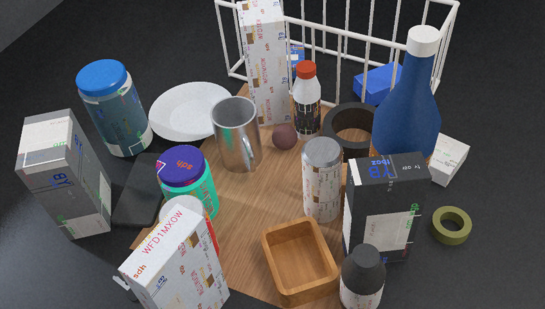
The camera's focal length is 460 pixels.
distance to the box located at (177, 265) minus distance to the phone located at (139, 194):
-259 millimeters
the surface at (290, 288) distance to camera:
602 millimeters
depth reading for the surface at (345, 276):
522 millimeters
